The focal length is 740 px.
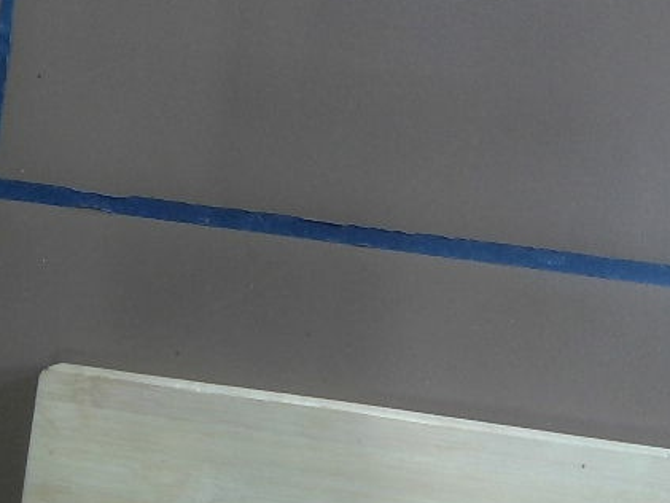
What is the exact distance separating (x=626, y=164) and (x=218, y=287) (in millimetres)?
204

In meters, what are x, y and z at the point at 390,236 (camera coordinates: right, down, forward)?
(0.027, -0.007, 0.354)

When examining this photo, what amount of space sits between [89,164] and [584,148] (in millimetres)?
241

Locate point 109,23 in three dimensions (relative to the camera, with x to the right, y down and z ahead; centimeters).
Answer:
(-11.2, -11.4, 36.7)

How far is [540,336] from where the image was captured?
348 millimetres

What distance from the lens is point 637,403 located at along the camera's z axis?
34.4 centimetres

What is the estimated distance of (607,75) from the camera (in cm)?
34.6

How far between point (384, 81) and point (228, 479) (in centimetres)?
20.2

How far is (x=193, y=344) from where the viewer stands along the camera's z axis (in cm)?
36.2

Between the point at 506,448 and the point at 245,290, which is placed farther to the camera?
the point at 245,290

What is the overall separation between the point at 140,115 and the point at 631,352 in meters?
0.263

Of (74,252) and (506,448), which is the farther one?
(74,252)

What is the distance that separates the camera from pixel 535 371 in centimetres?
34.8

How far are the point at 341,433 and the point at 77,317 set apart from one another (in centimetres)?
14.2

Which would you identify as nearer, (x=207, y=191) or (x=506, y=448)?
(x=506, y=448)

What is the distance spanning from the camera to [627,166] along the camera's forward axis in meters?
0.345

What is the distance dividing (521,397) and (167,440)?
0.547 ft

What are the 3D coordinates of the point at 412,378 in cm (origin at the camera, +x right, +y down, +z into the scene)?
(3.7, 6.0, 35.3)

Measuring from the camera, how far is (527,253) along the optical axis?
1.143 ft

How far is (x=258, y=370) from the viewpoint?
0.359m

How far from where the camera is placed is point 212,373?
36.1 cm
